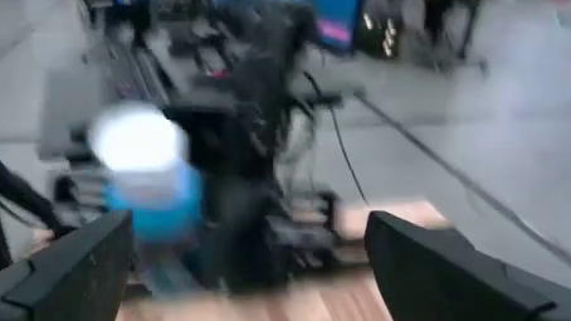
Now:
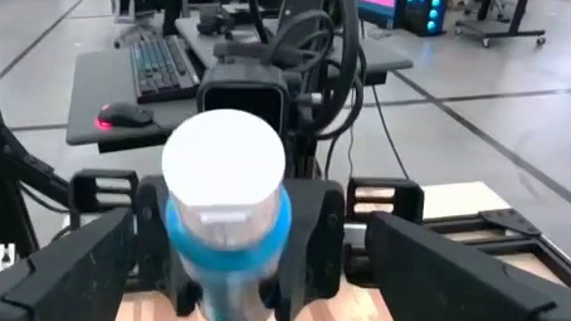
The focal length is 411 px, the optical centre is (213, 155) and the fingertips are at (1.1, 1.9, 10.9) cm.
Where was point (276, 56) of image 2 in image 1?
[240, 89]
